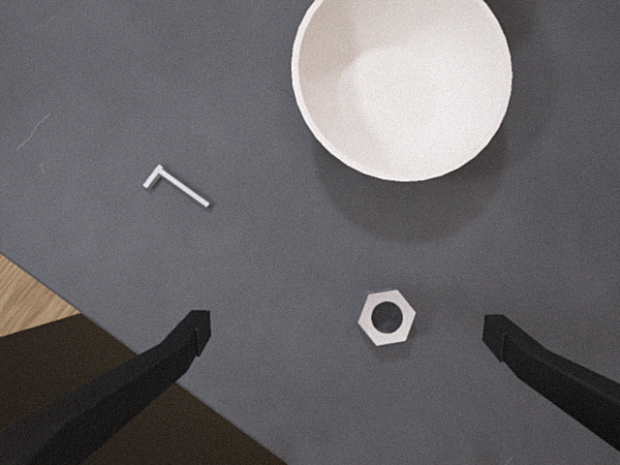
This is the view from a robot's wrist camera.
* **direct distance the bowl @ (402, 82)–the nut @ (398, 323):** 128 mm
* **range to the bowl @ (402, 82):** 221 mm
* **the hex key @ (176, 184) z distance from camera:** 211 mm
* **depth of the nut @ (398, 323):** 210 mm
